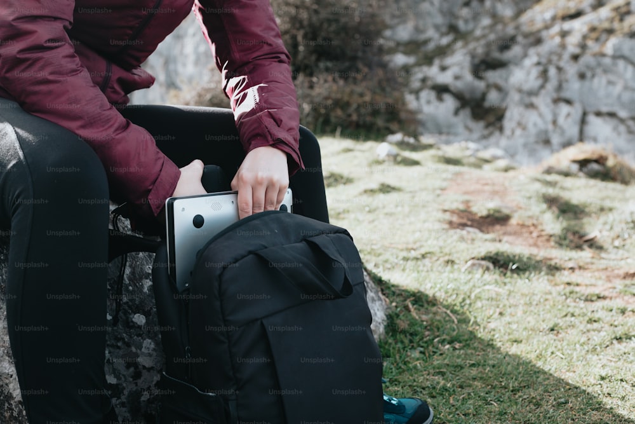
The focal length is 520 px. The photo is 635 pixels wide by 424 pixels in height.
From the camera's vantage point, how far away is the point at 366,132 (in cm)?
848

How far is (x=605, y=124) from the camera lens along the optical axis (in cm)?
1479

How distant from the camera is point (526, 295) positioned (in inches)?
103

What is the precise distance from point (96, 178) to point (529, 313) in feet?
6.66

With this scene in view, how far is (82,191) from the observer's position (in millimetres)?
1103

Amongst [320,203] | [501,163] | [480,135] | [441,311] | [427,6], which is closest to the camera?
[320,203]

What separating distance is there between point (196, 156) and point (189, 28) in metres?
16.1

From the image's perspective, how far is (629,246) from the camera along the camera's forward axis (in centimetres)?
369

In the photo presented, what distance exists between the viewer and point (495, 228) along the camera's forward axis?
3.90 meters

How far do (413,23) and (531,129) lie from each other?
265 inches

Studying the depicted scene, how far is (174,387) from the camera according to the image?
3.96 feet

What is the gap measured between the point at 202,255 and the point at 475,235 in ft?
9.01

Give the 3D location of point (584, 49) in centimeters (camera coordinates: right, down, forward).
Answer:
(786, -478, 1530)

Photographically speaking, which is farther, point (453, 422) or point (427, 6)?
point (427, 6)

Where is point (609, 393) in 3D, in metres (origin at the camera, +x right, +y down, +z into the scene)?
(1.01, 0.63, 1.80)

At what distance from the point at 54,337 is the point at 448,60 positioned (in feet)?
58.8

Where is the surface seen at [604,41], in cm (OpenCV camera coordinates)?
(836, -497, 1512)

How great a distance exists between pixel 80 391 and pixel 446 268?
2.20m

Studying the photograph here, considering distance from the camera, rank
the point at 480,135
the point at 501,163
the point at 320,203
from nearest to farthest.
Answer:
the point at 320,203 < the point at 501,163 < the point at 480,135

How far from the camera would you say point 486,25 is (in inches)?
741

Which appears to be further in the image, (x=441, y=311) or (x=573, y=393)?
(x=441, y=311)

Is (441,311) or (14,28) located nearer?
(14,28)

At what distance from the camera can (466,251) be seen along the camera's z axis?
10.3 feet
